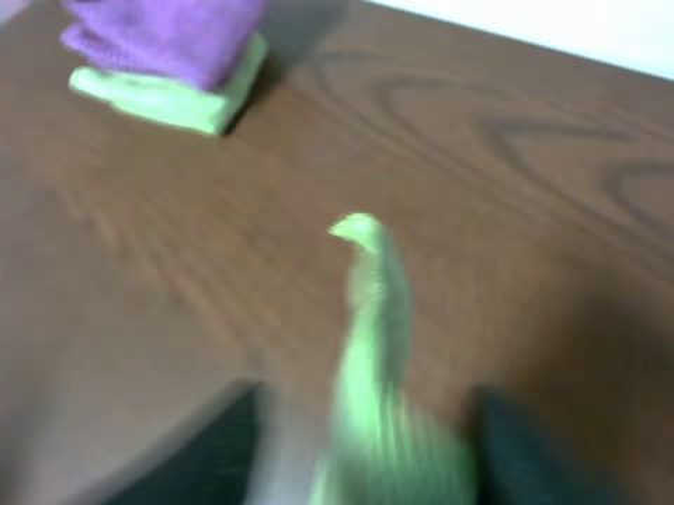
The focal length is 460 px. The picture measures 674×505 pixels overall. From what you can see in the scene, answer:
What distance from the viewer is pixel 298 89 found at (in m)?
0.432

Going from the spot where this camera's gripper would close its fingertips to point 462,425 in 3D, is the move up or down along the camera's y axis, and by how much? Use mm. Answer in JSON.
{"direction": "down", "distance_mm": 63}

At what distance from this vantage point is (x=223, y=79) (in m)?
0.408

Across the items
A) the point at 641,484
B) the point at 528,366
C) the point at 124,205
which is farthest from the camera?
the point at 124,205

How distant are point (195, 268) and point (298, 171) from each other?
11.3cm

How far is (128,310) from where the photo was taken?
362mm

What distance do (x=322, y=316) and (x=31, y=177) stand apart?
0.367 meters

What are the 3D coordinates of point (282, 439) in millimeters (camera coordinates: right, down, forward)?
(-32, 114, 279)

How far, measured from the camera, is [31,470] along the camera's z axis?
32.0 cm

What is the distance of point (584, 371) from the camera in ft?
0.812

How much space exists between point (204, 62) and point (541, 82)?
0.910 ft

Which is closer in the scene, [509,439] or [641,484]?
[509,439]

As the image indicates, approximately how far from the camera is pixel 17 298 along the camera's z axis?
40.4 centimetres

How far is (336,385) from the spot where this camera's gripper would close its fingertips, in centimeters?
18.4

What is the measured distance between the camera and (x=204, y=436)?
0.074 m

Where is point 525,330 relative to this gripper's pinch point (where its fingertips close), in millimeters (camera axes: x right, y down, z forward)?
(108, 13, 173)

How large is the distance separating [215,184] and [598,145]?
0.306 m

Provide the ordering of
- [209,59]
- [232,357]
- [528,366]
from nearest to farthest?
[528,366] → [232,357] → [209,59]

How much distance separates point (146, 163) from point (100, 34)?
11.2 centimetres

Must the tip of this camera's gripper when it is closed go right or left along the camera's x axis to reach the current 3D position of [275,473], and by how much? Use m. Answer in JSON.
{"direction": "left", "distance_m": 0.042}

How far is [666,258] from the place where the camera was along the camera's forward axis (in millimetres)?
263

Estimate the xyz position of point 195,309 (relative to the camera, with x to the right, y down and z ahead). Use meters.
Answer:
(-0.103, 0.042, 0.344)

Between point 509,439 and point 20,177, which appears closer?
point 509,439

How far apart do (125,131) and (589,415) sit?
47.4 centimetres

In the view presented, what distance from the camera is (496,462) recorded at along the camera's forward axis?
7.2 cm

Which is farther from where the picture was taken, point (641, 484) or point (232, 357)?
point (232, 357)

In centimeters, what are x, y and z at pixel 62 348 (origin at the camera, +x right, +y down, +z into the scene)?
(-21.1, 7.4, 36.3)
